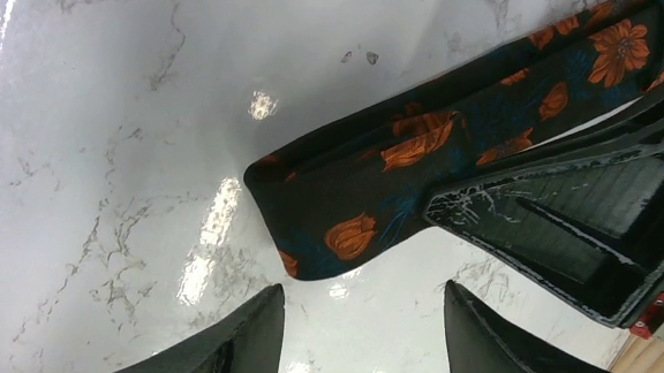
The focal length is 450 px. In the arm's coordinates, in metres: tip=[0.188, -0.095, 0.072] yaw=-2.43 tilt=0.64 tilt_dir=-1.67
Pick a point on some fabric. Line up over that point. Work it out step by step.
Fabric: pixel (337, 195)
Going straight down, the gripper lands at: (330, 259)
Offset right in the picture ≈ 0.003 m
Offset up in the picture ≈ 0.025 m
Picture right, in the arm's axes = (cos(yaw), sin(yaw)) = (cos(-2.43), sin(-2.43)) = (-0.757, -0.653)
Picture up, in the arm's axes = (-sin(yaw), cos(yaw)) = (0.653, -0.757)
Move = offset right × picture right + offset up × picture up = 0.003 × (-0.757, -0.653) + 0.025 × (0.653, -0.757) = (0.014, -0.021) m
Target = tip + move = (0.188, -0.095) + (0.014, -0.021) = (0.202, -0.116) m
Length of the move = √(0.014² + (-0.021)²) = 0.025 m
Lined up to begin with (within 0.02 m)? 0.025 ≥ 0.02, so no
